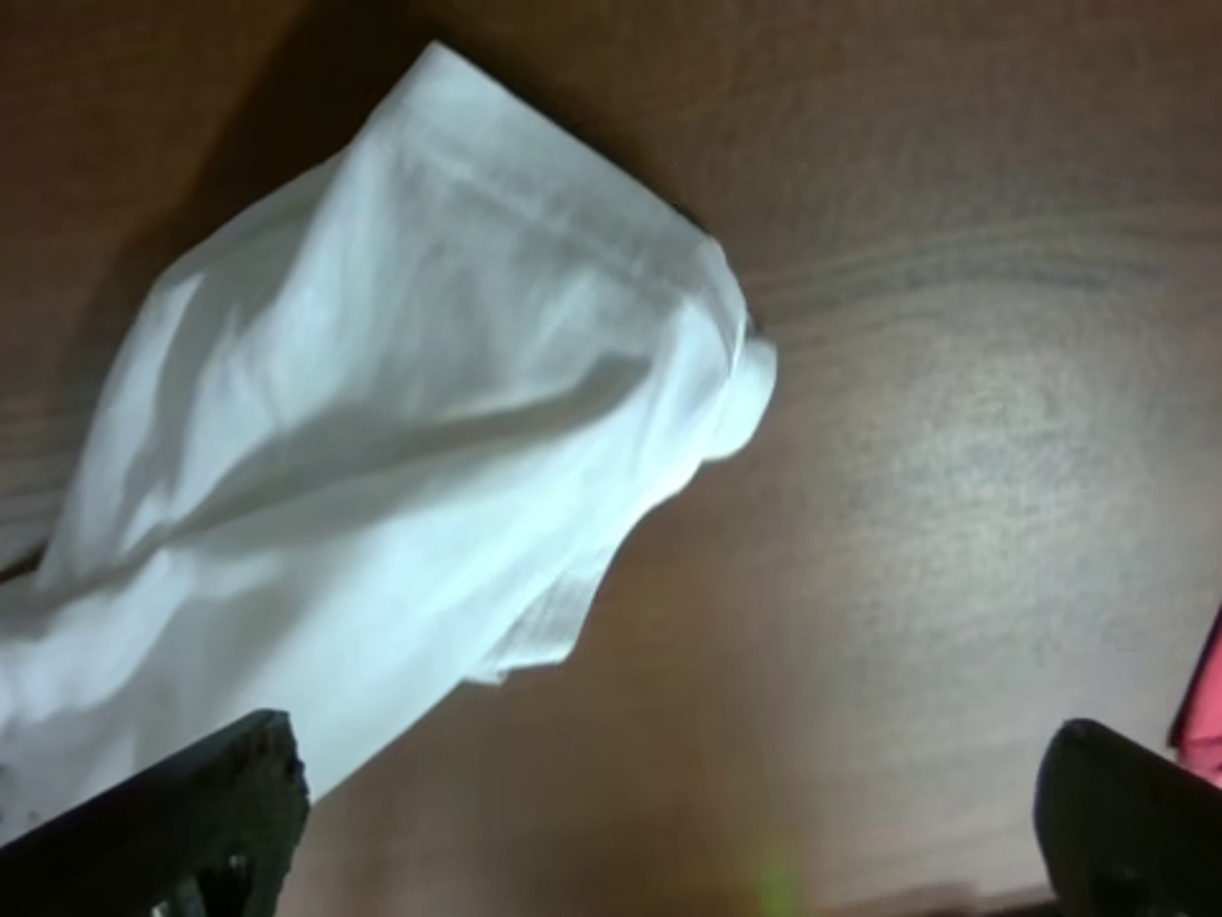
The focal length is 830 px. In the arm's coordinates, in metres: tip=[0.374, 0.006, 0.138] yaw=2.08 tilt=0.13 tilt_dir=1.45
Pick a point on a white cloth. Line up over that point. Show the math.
White cloth: pixel (441, 368)
Going straight down, the gripper lands at: (619, 367)
Gap right in the picture: about -0.043 m
Gap up in the picture: about -0.003 m
Picture right, in the arm's axes = (cos(yaw), sin(yaw)) = (cos(2.08), sin(2.08)) = (-0.487, 0.873)
Picture up, in the arm's axes = (-sin(yaw), cos(yaw)) = (-0.873, -0.487)
Move = gap right * picture right + gap up * picture up = -0.043 * (-0.487, 0.873) + (-0.003) * (-0.873, -0.487) = (0.024, -0.036) m
Goal = tip + move = (0.374, 0.006) + (0.024, -0.036) = (0.398, -0.030) m
Distance to move = sqrt(0.024^2 + (-0.036)^2) = 0.043 m
Already lined up (within 0.02 m)? 0.043 >= 0.02, so no
